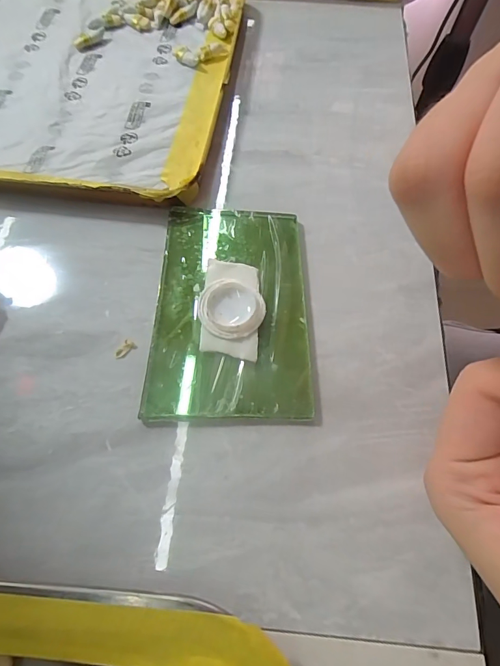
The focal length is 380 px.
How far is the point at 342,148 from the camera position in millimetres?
218

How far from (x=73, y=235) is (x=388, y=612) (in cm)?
20.6

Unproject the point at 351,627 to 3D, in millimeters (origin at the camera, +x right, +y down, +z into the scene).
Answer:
(33, 97, 127)

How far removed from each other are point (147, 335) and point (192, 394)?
3.6cm

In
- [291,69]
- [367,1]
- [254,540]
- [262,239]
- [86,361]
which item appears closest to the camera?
[254,540]

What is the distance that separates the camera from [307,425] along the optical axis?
0.155 meters

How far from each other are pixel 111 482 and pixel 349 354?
0.109 metres

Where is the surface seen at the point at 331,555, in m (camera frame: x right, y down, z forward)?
(0.029, 0.079, 0.136)

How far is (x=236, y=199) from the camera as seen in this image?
203 millimetres

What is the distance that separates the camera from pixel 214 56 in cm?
24.2

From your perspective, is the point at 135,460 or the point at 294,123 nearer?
the point at 135,460

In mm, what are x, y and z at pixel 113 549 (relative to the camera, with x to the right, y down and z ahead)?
(-48, 76, 136)

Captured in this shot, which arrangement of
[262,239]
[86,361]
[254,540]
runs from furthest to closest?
[262,239]
[86,361]
[254,540]

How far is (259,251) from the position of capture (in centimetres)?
18.2

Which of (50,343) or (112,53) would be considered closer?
(50,343)

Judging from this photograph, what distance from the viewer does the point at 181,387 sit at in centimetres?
15.6

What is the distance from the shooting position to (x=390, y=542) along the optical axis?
5.40 inches

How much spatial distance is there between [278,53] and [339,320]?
7.71 inches

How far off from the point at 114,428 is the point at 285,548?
7.9 cm

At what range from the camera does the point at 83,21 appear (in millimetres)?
258

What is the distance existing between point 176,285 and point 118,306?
1.11 inches

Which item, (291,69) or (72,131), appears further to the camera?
(291,69)

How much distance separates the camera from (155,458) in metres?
0.149
